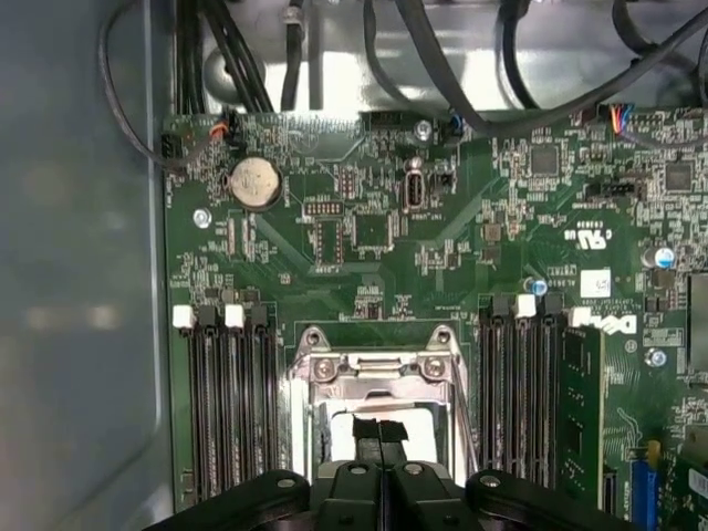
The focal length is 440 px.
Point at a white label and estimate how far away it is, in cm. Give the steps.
Position in the image: (595, 281)
Endpoints: (580, 283), (610, 283)
Apparent span = 610 − 580 = 30 px
Actual span ≈ 1.3 cm
Distance = focal length × actual span ÷ apparent span = 440 × 1.3 ÷ 30 = 19.1 cm
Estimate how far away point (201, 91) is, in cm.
20.3
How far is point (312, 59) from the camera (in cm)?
20.2
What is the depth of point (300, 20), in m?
0.198
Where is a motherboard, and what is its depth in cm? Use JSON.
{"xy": [384, 260], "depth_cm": 19.0}
